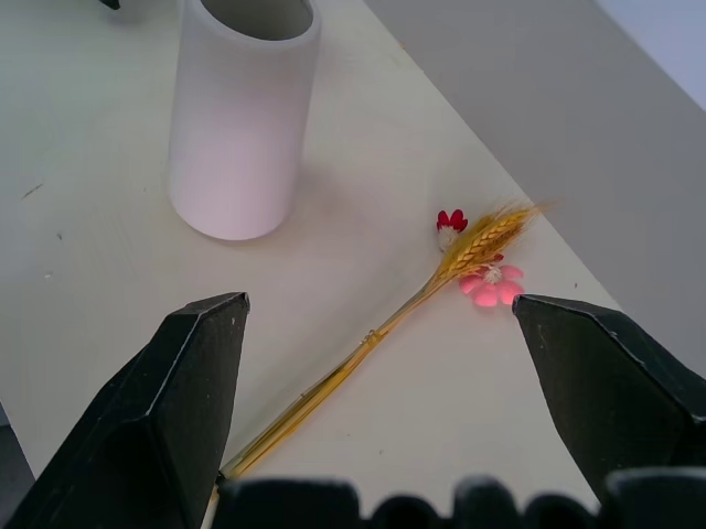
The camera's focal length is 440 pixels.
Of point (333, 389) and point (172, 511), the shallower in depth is point (172, 511).
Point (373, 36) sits 443mm from the camera.
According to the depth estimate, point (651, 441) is 63mm from the camera.
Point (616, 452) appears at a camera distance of 70mm.
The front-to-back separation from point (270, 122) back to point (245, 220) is 56mm.
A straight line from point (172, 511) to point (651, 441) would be 71mm long.
